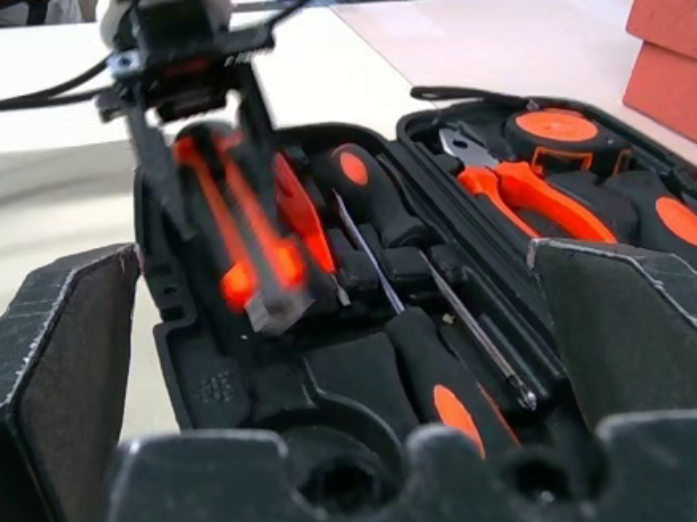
[request] Where along the depth axis is the knife at [242, 247], counting from the camera?
[reply] 23.6 cm
[request] Estimate the distance from the camera to the case at [225, 382].
[reply] 22.3 cm
[request] Verify: the surface at [50, 360] has smaller depth from the camera than the surface at [228, 222].
[reply] yep
[request] Camera distance of the surface at [551, 424]?
[reply] 23.4 cm
[request] the depth at the surface at [403, 182]?
[reply] 33.5 cm
[request] Pick the farther one: the surface at [287, 191] or the surface at [315, 365].
[reply] the surface at [287, 191]
